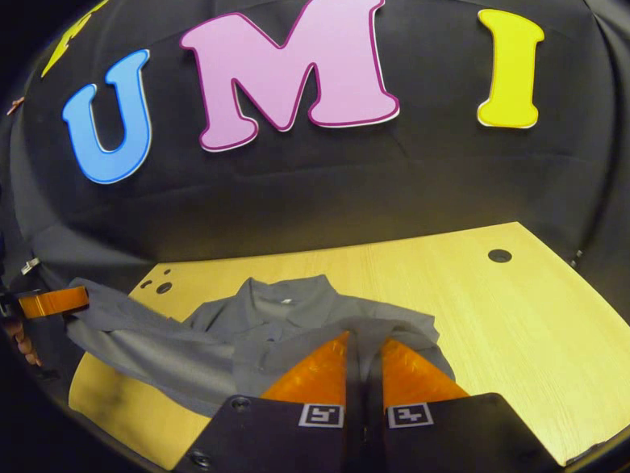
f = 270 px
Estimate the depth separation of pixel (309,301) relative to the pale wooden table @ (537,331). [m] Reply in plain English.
0.214 m.
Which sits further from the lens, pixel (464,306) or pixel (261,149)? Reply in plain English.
That's pixel (261,149).
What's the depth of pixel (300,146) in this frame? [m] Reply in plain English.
That's 0.423 m.
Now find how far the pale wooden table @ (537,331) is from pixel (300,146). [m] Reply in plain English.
Roughly 0.506 m in a straight line.
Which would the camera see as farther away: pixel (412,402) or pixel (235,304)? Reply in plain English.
Pixel (235,304) is the farther one.
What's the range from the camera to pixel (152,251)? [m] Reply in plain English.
0.632 m from the camera.
